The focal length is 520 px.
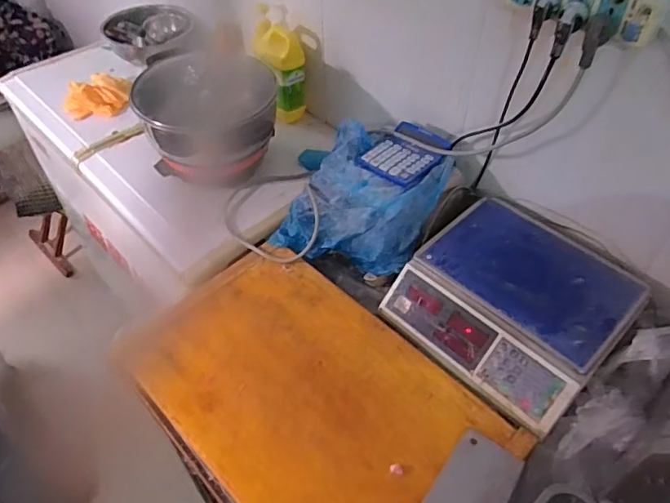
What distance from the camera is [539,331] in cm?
81.8

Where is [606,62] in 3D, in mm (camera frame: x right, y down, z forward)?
(388, -270, 745)

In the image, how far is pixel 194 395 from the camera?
0.81 meters

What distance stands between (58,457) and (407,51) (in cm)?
144.0

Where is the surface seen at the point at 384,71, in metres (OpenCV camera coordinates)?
(0.106, -0.384, 1.111)

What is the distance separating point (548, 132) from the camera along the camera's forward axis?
87.0cm

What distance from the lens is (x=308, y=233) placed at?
3.315 ft

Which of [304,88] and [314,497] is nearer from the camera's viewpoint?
[314,497]

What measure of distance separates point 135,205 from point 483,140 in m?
0.78

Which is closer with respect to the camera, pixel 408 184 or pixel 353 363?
pixel 353 363

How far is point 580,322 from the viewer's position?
825 millimetres

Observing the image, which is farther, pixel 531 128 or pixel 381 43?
pixel 381 43

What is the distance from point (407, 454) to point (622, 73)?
0.62 metres

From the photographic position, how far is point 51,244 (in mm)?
2261

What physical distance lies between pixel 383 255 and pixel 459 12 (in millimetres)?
440

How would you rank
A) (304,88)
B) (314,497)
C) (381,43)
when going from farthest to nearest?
(304,88)
(381,43)
(314,497)

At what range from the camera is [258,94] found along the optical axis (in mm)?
1136

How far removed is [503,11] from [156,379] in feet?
2.63

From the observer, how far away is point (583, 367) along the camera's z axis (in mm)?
772

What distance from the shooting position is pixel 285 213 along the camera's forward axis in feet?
3.59

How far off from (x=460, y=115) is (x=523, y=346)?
0.45 meters

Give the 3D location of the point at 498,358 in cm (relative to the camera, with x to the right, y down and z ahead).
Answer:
(26.2, 17.3, 83.8)

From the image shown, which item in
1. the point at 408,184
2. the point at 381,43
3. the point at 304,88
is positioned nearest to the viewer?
the point at 408,184
